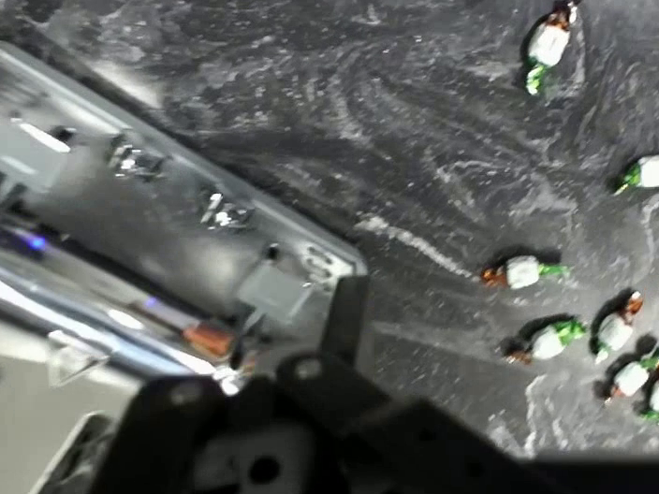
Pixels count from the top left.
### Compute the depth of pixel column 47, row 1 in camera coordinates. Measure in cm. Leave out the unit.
41.6

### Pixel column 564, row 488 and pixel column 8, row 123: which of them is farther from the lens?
pixel column 8, row 123

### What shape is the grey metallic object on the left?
It is long and roughly rectangular with a rounded corner.

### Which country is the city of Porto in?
Portugal

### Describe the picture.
Several wrapped candies with green and brown ends lie on a dark marbled surface, next to a grey metallic tray-like object, with black gripper parts at the bottom.

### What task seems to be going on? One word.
Sorting

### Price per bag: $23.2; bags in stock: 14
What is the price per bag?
The price per bag is $23.2.

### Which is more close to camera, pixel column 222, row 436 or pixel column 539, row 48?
pixel column 222, row 436

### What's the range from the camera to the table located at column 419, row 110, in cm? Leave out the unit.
43.8

